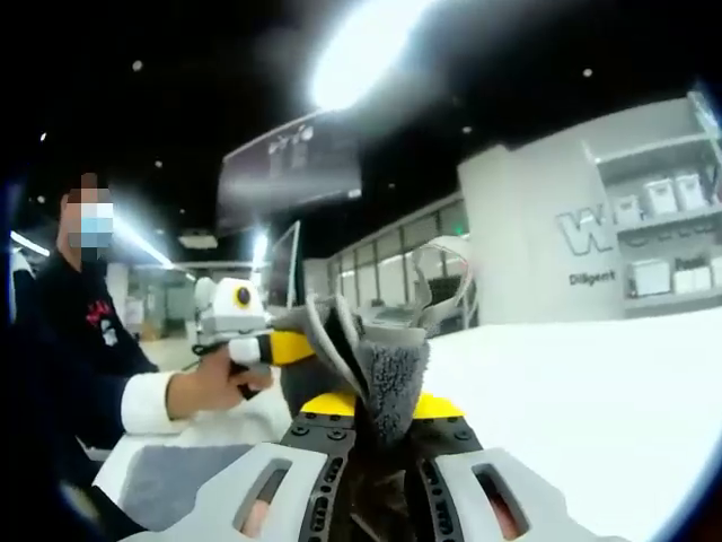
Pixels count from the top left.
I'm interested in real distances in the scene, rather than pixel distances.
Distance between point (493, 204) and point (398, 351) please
3046 mm
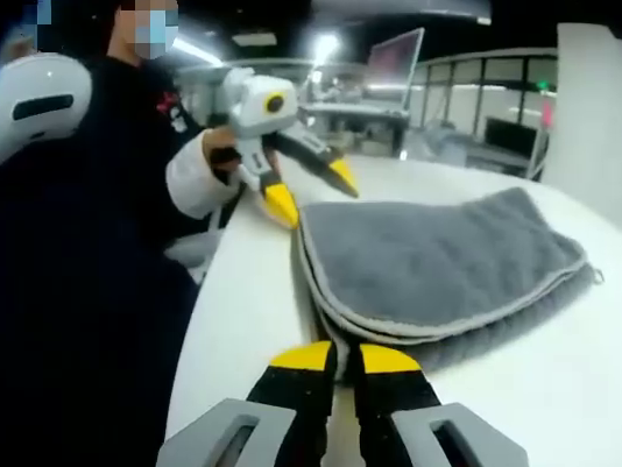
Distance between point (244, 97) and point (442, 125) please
2532 mm
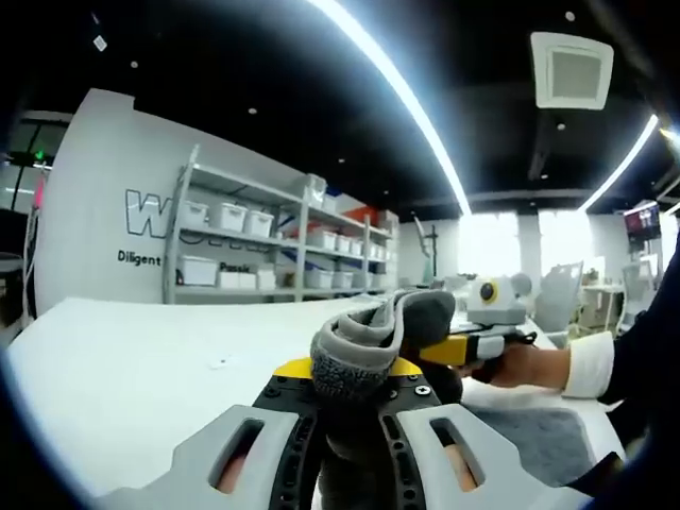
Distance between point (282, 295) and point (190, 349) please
2851 mm
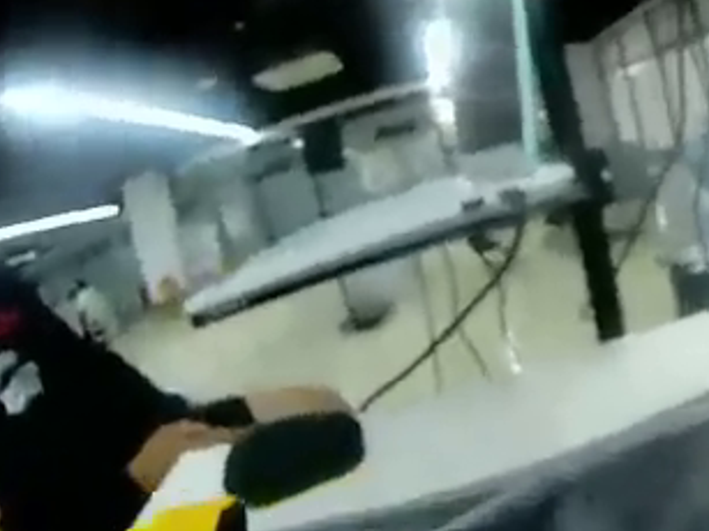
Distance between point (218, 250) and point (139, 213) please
957 mm
